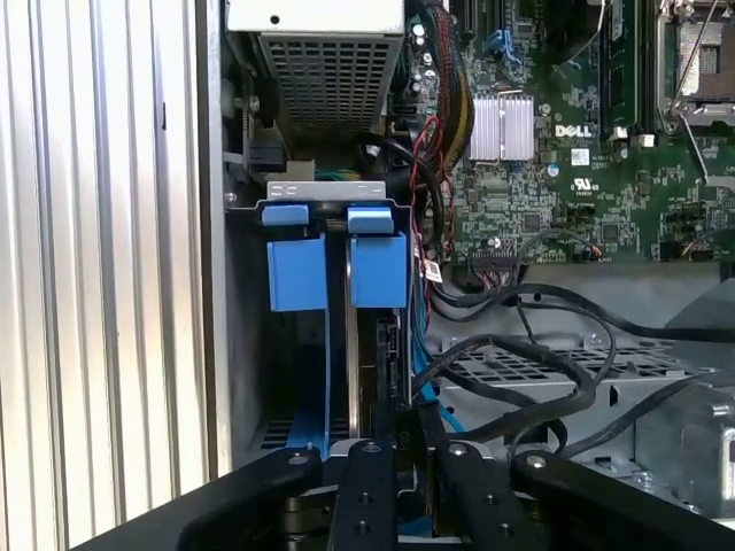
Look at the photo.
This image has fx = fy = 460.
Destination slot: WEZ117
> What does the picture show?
A dark robotic gripper reaches into an open computer case with a green circuit board, cables and blue plastic drive holders.
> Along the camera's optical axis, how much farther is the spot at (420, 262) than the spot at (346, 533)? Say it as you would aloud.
Seven inches
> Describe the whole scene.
An open metal computer case is seen from above, with a green circuit board at the upper right and black cables running across the lower right. Blue plastic holders sit near the middle, below a perforated metal box. A dark gripper comes in from the bottom, and a ridged, pale metallic surface lies along the left.
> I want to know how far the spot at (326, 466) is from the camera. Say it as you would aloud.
Four inches
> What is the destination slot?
Slot WEZ117
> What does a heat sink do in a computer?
It draws heat away from a component to help keep it cool.
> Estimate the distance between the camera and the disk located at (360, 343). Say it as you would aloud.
Seven inches
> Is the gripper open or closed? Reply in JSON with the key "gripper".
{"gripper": "mostly closed"}
